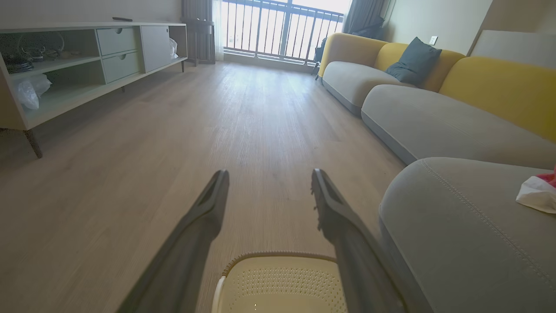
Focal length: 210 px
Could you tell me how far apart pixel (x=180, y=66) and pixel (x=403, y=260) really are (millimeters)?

2874 mm

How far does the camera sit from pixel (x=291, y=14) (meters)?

3.234 m

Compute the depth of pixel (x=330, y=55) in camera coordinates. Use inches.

106.4 in

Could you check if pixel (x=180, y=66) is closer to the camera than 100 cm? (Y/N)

N

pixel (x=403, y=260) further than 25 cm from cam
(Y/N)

Y

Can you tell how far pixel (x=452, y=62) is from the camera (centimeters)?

158.7 cm

